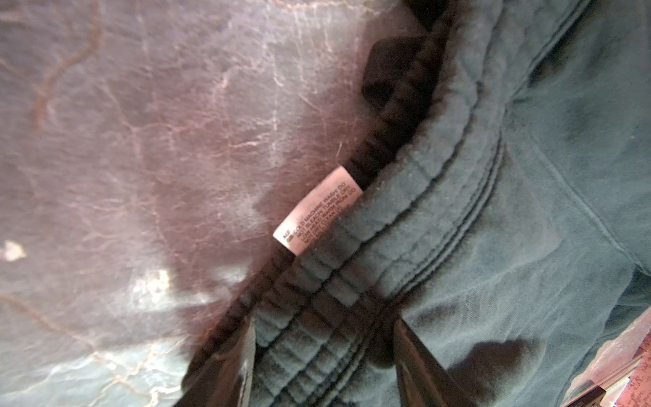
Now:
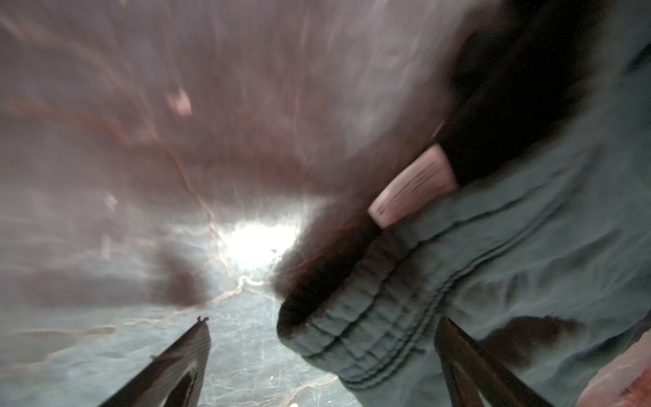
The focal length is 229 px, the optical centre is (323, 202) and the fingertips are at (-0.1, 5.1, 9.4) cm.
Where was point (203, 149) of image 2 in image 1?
[55, 286]
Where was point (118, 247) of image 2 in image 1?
out of view
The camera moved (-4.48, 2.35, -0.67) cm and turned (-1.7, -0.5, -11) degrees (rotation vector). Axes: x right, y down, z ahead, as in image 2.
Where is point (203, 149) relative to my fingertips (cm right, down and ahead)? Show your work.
In image 1: (55, 286)
Lens distortion: small
With the camera's turn undone = (55, 286) rotated by (1.7, 0.5, 11) degrees = (51, 226)
Disparity in x = 51 - 203 = -152 px
Pixels from centre = 51 - 323 = -272 px
Depth = (focal length * move right - pixels from centre * move ahead) / disparity = (229 * (-4.48) - (-272) * (-0.67)) / (-152) = (-1025.92 - 182.24) / (-152) = -1208.16 / (-152) = 7.9 cm
Right of the camera = (x - centre x) * depth / focal length = (203 - 323) * 7.9 / 229 = -4.1 cm
Down from the camera = (y - centre y) * depth / focal length = (149 - 202) * 7.9 / 229 = -1.8 cm
From the fingertips = (right, down, depth) - fingertips = (-4.1, -1.8, 7.9) - (-0.1, 5.1, 9.4) = (-4.0, -6.9, -1.5) cm
If I closed now, would that point be between the fingertips? no
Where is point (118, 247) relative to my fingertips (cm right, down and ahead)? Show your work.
In image 1: out of view, so can't triangulate
Depth by eye ≈ 8.4 cm
Right of the camera = (x - centre x) * depth / focal length = (118 - 323) * 8.4 / 229 = -7.5 cm
Down from the camera = (y - centre y) * depth / focal length = (247 - 202) * 8.4 / 229 = 1.7 cm
From the fingertips = (right, down, depth) - fingertips = (-7.5, 1.7, 8.4) - (-0.1, 5.1, 9.4) = (-7.4, -3.4, -1.0) cm
If I closed now, would that point be between the fingertips? no
